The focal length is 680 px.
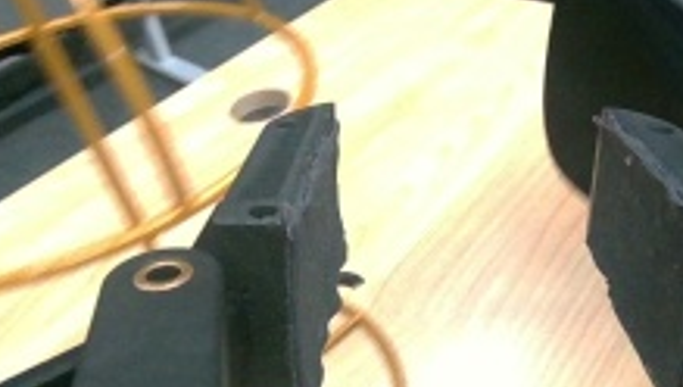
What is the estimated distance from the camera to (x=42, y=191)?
0.515 m

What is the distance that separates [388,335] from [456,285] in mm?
48

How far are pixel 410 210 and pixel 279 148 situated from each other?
0.334 metres

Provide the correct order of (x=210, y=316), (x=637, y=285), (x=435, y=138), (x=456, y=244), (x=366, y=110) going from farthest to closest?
(x=366, y=110) > (x=435, y=138) > (x=456, y=244) > (x=637, y=285) > (x=210, y=316)

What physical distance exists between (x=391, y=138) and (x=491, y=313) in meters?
0.175

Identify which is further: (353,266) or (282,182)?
(353,266)

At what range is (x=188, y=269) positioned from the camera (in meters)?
0.073

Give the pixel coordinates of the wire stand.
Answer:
(10,48)

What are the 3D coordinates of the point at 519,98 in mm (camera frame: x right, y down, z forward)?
(134, -71, 496)

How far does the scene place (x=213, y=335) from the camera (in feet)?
0.210

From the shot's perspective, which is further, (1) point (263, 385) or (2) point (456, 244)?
(2) point (456, 244)

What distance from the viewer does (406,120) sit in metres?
0.499

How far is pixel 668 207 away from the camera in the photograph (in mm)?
78

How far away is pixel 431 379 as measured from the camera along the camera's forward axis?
32.9 cm

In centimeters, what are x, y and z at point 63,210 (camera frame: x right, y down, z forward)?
(-19.1, 1.1, 49.2)

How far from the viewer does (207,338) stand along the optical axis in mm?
63

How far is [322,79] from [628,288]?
494 mm

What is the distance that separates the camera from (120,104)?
1869 millimetres
